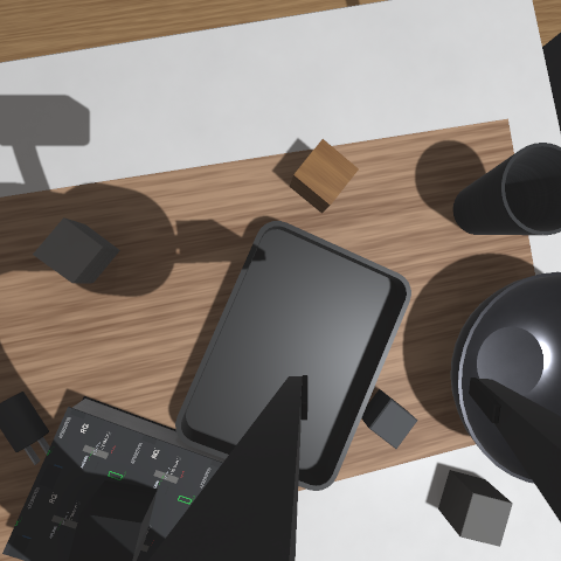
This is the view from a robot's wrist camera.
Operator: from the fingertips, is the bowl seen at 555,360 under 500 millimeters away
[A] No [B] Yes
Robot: [B] Yes
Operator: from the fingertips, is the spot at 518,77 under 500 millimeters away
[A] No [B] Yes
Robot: [B] Yes
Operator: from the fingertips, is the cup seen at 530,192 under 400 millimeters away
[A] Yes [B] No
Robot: [A] Yes
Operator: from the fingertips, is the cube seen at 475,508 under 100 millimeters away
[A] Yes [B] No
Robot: [B] No
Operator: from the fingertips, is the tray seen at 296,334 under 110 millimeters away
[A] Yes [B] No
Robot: [B] No
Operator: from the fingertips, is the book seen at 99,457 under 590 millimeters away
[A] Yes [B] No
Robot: [A] Yes
